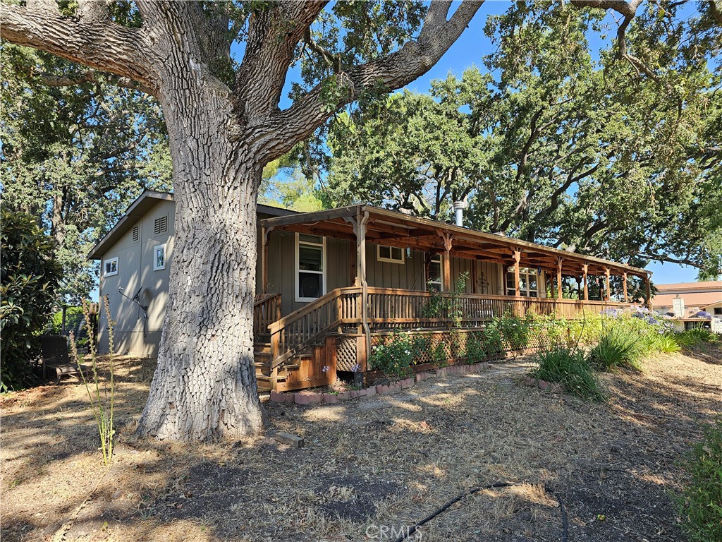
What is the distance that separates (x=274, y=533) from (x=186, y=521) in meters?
0.69

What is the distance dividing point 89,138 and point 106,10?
63.2ft

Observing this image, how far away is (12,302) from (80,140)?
56.3ft

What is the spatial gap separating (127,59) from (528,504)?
628 cm

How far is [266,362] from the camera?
8367mm

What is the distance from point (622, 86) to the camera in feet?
40.4

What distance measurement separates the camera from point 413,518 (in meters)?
3.37

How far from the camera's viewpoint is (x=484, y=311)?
11.5 m

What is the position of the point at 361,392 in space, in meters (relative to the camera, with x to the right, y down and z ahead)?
(0.01, 1.97, 7.36)

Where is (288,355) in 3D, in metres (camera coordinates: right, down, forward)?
(-1.25, 1.45, 7.79)

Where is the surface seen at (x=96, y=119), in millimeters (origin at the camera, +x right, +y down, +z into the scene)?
(-12618, -7208, 21516)

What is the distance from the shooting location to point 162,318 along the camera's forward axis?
1145 centimetres

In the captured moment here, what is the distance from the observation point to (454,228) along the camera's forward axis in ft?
34.9

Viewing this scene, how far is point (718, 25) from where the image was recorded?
32.5 feet

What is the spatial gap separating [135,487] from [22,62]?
26.8 ft

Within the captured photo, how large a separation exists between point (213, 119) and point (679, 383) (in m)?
9.19

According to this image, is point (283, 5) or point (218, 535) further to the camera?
point (283, 5)

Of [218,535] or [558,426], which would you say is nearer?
[218,535]

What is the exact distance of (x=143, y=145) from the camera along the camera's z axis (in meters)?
22.4

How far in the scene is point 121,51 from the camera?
17.5 feet

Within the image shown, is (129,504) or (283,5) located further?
(283,5)

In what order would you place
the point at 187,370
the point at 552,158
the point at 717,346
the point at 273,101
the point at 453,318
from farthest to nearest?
the point at 552,158
the point at 717,346
the point at 453,318
the point at 273,101
the point at 187,370

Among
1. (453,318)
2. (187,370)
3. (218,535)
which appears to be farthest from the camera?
(453,318)
